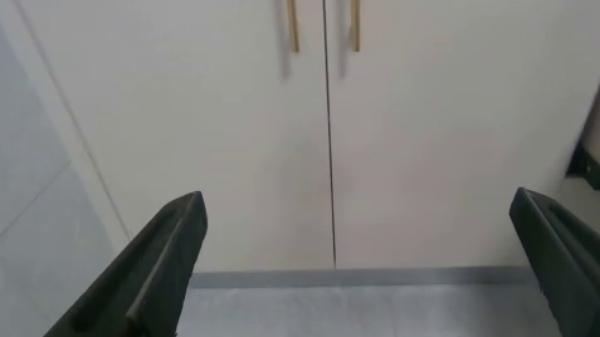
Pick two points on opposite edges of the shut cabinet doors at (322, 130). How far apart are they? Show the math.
Real size ≈ 80.8 cm
Opposite edges: (79, 130), (579, 130)
Size in the image = 579 − 79 = 500 px
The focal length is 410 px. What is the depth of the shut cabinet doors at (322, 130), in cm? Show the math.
Depth = focal length × real size ÷ size in the image = 410 × 80.8 ÷ 500 = 66.3 cm
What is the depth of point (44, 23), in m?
0.540
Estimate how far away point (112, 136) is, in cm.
65.3
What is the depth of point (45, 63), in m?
0.575
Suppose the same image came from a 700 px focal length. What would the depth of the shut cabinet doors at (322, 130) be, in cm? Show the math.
Depth = focal length × real size ÷ size in the image = 700 × 80.8 ÷ 500 = 113.1 cm
